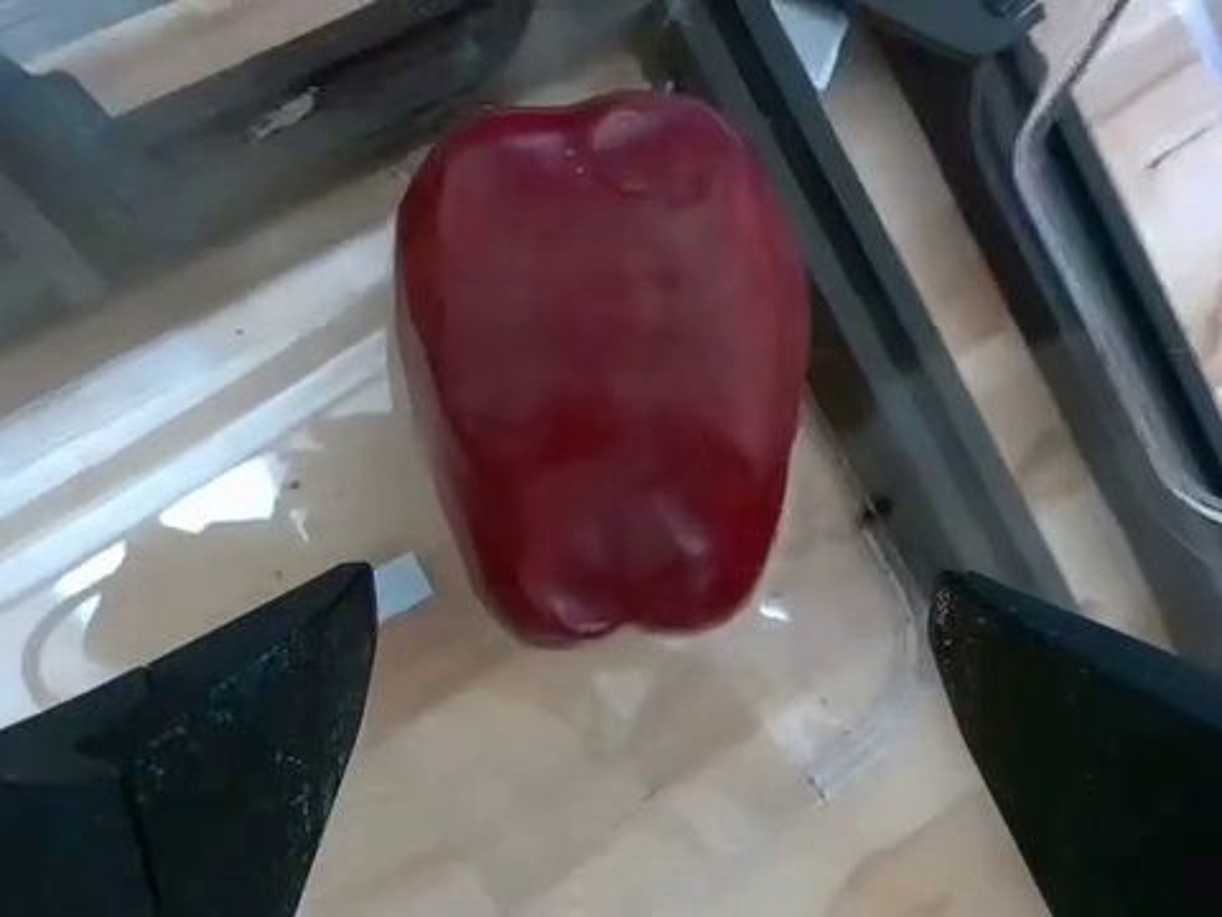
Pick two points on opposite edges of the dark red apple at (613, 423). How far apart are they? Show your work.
Physical span ≈ 7.6 cm
Edge pixels: (581, 102), (634, 624)
Span in pixels = √((634 − 581)² + (624 − 102)²) = 525 px
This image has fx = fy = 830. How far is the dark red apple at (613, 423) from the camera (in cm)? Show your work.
Depth = focal length × physical span ÷ span in pixels = 830 × 7.6 ÷ 525 = 12.0 cm
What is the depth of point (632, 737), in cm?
17.2
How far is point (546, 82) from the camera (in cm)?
16.3
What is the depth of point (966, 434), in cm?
17.5
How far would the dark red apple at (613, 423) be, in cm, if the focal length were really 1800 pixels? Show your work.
Depth = focal length × physical span ÷ span in pixels = 1800 × 7.6 ÷ 525 = 26.1 cm
